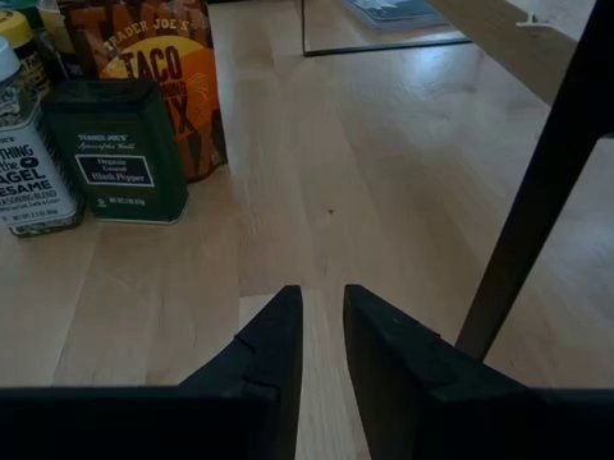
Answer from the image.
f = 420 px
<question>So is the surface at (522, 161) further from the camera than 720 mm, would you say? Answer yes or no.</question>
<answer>no</answer>
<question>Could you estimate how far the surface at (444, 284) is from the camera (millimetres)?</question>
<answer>The camera is 222 mm from the surface at (444, 284).</answer>
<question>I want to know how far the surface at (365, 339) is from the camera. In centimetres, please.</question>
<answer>Approximately 8.5 cm.</answer>
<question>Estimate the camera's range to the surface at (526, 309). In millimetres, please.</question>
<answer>Somewhere near 210 mm.</answer>
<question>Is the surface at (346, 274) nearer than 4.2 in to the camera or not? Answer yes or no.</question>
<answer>no</answer>
